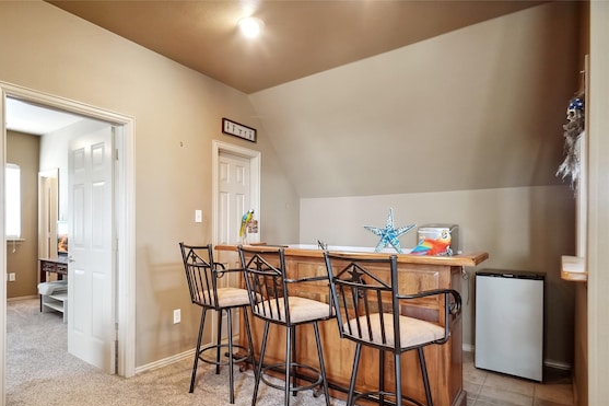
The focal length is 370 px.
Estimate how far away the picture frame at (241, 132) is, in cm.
385.7
